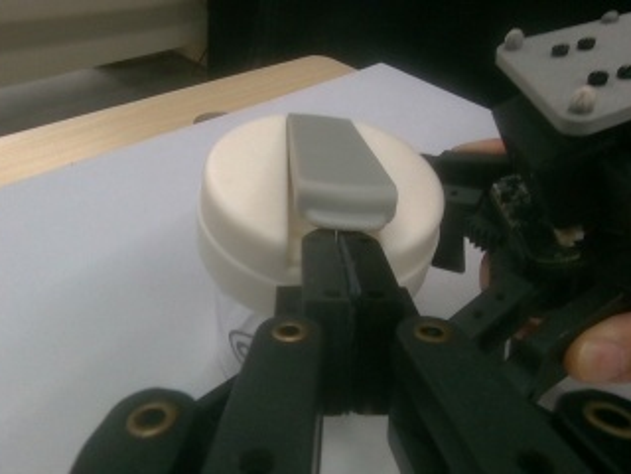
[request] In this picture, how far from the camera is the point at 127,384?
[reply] 0.194 m
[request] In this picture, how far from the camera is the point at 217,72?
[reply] 1.614 m
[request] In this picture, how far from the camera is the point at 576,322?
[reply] 0.121 m
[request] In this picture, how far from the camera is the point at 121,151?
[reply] 0.327 m
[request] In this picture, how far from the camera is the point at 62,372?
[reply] 0.193 m
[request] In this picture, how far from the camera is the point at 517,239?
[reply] 0.144 m
